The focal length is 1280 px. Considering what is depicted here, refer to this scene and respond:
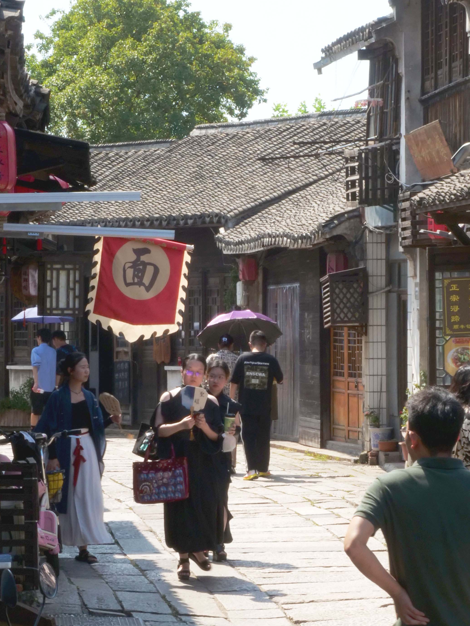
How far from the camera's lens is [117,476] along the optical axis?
18.4 meters

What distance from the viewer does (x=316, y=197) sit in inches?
970

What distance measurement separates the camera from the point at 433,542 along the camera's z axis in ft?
14.6

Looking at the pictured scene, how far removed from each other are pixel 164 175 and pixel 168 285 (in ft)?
67.6

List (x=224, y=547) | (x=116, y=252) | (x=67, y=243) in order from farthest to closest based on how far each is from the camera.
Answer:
(x=67, y=243) > (x=224, y=547) > (x=116, y=252)

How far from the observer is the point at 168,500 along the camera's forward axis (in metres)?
10.6

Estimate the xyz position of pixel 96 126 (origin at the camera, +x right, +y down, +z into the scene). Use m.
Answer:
(-4.55, -6.13, 42.67)

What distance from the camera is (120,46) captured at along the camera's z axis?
43.4 m

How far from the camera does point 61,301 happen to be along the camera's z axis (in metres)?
26.0

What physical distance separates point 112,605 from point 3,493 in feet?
3.87

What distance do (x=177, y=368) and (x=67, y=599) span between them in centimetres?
1478

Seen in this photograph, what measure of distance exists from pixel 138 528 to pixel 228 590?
356cm

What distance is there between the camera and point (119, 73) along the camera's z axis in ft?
141

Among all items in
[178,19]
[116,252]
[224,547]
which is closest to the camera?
[116,252]

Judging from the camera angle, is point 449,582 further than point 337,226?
No

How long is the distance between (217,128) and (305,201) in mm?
8714

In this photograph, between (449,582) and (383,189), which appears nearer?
(449,582)

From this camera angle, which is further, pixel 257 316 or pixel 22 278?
pixel 257 316

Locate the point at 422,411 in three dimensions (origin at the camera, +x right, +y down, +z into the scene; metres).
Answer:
(0.68, 0.36, 4.59)

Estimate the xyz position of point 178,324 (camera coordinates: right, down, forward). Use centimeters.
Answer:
(-44, 9, 989)

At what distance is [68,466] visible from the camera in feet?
35.4

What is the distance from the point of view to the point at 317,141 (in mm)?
29327

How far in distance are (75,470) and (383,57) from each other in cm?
1072
